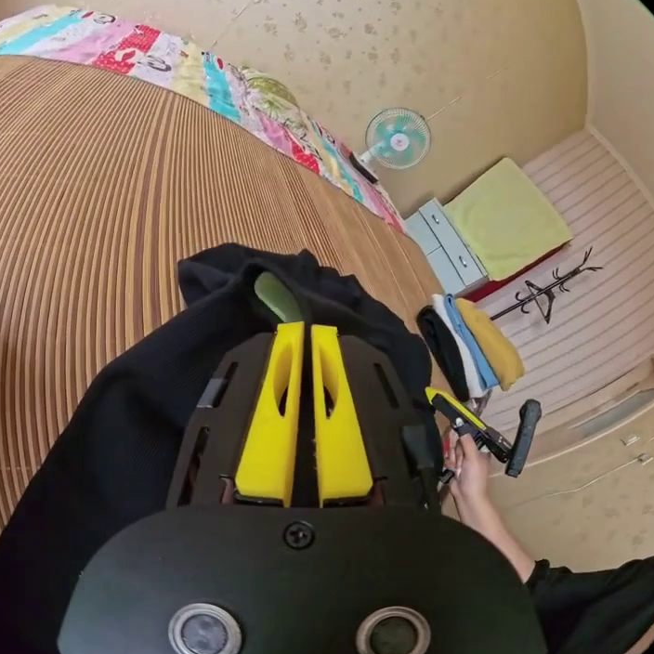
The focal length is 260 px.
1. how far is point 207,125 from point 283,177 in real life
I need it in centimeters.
21.6 cm
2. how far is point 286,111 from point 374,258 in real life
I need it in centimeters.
73.3 cm
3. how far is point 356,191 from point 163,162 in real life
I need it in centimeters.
87.2 cm
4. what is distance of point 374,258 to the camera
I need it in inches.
29.3 in
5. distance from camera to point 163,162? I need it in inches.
11.1 in
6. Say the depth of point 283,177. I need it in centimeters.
56.5 cm
